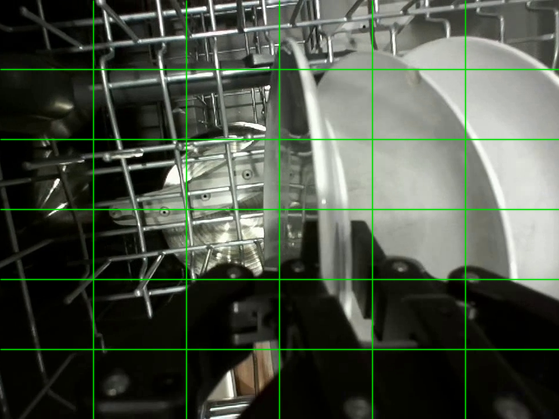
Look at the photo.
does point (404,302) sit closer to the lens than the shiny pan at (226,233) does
Yes
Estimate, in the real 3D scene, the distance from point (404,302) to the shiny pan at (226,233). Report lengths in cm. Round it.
27
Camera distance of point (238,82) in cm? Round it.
32
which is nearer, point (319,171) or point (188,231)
point (319,171)
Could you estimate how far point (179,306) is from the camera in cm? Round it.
11
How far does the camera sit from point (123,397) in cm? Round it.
8
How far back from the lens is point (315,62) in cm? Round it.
31
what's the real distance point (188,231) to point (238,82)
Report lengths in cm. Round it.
13
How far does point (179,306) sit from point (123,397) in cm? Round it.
3
